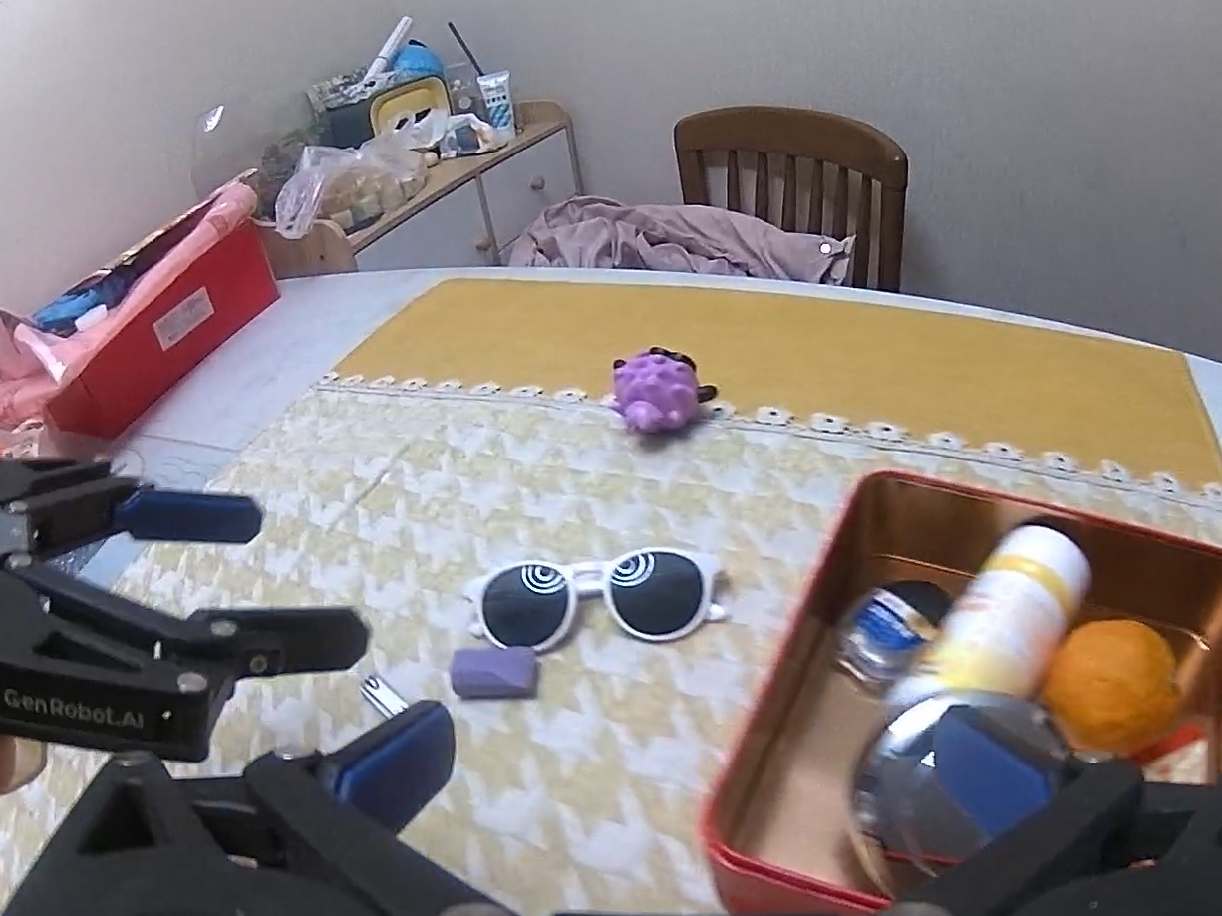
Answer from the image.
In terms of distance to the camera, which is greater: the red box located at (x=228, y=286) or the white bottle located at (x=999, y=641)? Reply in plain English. When the red box located at (x=228, y=286) and the white bottle located at (x=999, y=641) are compared by camera distance, the farther is the red box.
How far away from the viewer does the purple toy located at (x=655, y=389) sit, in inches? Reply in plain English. From the viewpoint of this photo, the purple toy located at (x=655, y=389) is 16.6 inches away.
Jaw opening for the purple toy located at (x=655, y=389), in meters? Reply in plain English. A gripper closing on the purple toy located at (x=655, y=389) needs an opening of about 0.049 meters.
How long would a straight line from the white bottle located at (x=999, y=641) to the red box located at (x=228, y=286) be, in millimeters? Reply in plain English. Measured in 3D, the distance from the white bottle located at (x=999, y=641) to the red box located at (x=228, y=286) is 826 millimeters.
